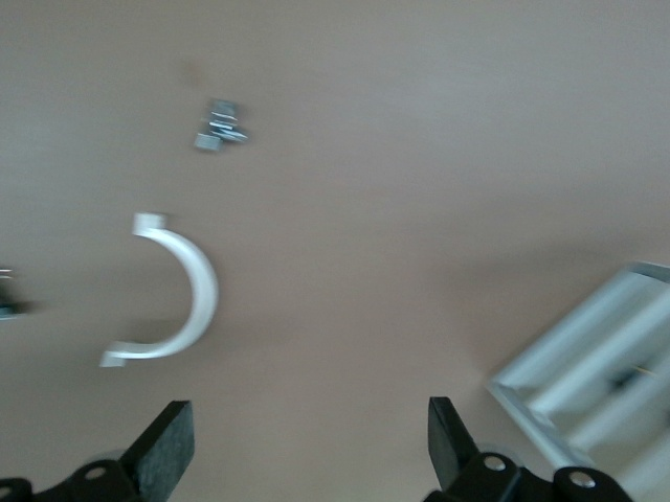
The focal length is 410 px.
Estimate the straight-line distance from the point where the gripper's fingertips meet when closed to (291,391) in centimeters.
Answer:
41.1

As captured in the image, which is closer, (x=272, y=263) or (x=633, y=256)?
(x=272, y=263)

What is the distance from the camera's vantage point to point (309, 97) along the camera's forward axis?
47.5 cm

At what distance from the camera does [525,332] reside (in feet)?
1.906

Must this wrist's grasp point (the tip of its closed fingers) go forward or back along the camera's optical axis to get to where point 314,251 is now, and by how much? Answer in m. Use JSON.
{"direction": "forward", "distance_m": 0.351}

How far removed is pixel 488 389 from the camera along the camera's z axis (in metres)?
0.582

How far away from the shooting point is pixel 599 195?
0.551 metres

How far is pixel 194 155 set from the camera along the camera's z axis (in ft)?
1.547

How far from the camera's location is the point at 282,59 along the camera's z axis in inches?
18.19

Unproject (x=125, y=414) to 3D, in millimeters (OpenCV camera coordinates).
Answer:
(-280, 209, 528)

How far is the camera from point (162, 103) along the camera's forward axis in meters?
0.455

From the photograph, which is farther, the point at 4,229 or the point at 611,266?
the point at 611,266

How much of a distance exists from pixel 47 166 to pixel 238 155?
212 mm

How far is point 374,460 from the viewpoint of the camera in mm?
594

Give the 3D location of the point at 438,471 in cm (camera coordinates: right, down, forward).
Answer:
(3.4, 7.4, 13.7)

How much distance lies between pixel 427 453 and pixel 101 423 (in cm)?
45.7

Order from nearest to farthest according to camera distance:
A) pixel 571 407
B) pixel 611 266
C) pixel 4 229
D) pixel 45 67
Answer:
pixel 45 67
pixel 4 229
pixel 571 407
pixel 611 266

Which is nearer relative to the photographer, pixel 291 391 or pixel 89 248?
pixel 89 248

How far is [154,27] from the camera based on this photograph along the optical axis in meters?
0.437

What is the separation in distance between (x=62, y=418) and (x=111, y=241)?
246 mm

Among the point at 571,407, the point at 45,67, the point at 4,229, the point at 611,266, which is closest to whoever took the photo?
the point at 45,67

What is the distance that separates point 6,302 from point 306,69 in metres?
0.445

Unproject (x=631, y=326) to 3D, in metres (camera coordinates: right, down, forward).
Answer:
(0.365, 0.089, 0.499)

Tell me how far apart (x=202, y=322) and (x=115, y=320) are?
106 millimetres

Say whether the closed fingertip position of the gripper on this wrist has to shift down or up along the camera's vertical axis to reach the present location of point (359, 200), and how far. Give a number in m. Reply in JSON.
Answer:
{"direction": "up", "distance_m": 0.132}

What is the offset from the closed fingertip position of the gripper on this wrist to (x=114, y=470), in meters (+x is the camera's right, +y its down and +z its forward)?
(-0.048, -0.006, -0.059)

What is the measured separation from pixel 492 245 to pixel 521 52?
0.243 meters
